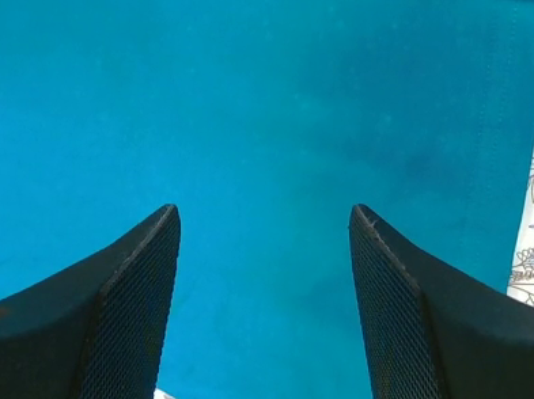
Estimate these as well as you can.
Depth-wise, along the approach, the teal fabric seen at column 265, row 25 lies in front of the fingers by 11 centimetres.
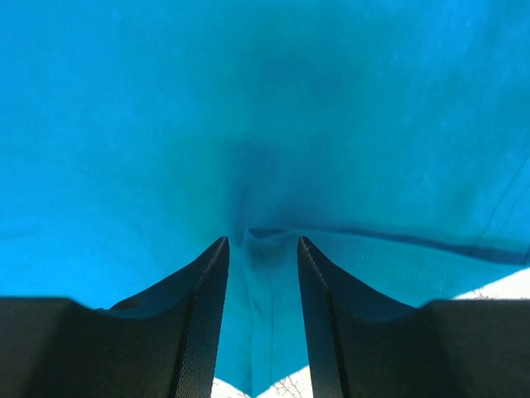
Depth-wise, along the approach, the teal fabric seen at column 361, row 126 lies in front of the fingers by 3 centimetres.
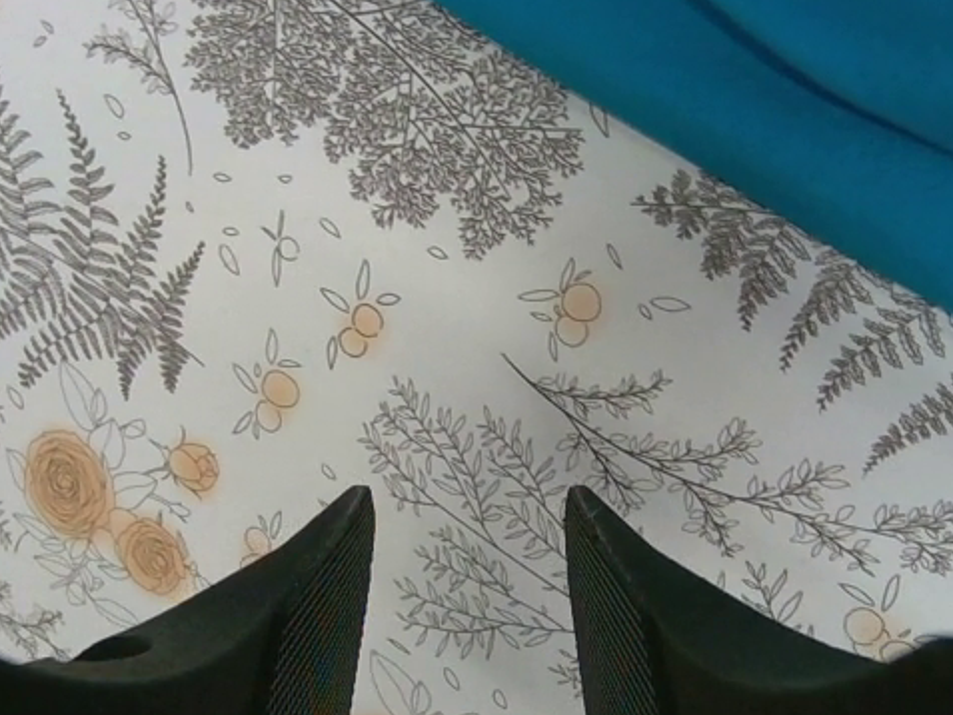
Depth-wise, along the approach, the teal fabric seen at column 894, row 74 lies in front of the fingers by 8 centimetres.
